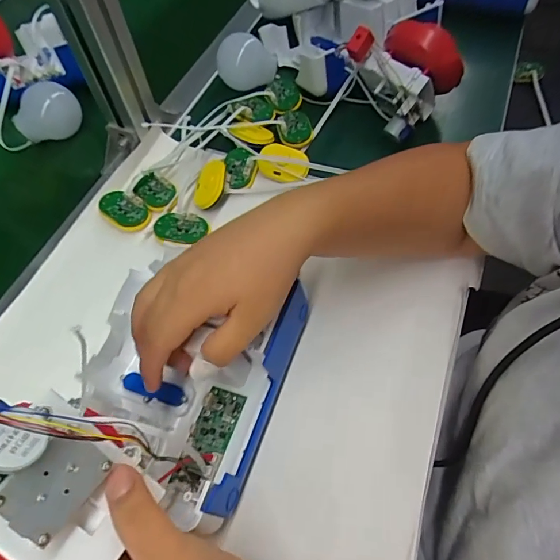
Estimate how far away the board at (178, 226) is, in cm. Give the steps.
Edges: (153, 227), (209, 230)
True size ≈ 5.4 cm
Size in the image = √((209 − 153)² + (230 − 227)²) = 56 px
Focal length ≈ 420 px
Depth = focal length × true size ÷ size in the image = 420 × 5.4 ÷ 56 = 40.5 cm
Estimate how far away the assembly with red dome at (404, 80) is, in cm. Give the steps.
Edges: (357, 26), (410, 134)
True size ≈ 12.4 cm
Size in the image = √((410 − 357)² + (134 − 26)²) = 120 px
Depth = focal length × true size ÷ size in the image = 420 × 12.4 ÷ 120 = 43.4 cm
